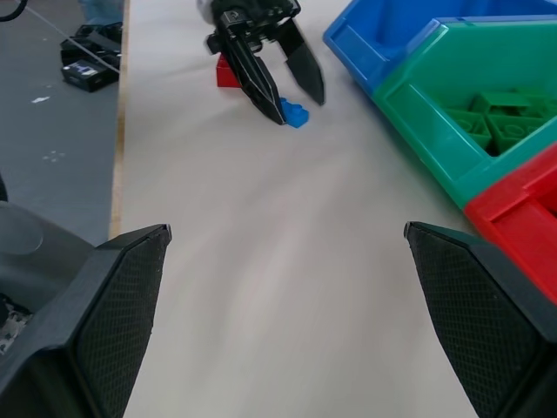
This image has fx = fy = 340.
Q1. Can you tell me which is farther away, the point at [144, 158] or the point at [354, 20]?
A1. the point at [354, 20]

Q2. Is it the point at [334, 370] or the point at [143, 193] that's farther from the camera?
A2. the point at [143, 193]

Q3. What depth does the camera see the point at [526, 194] at, in centimeters? Roughly is fine.
A3. 16 cm

Q4. Is the point at [164, 112] less than 38 cm out from the lens? Answer yes or no.
A4. yes

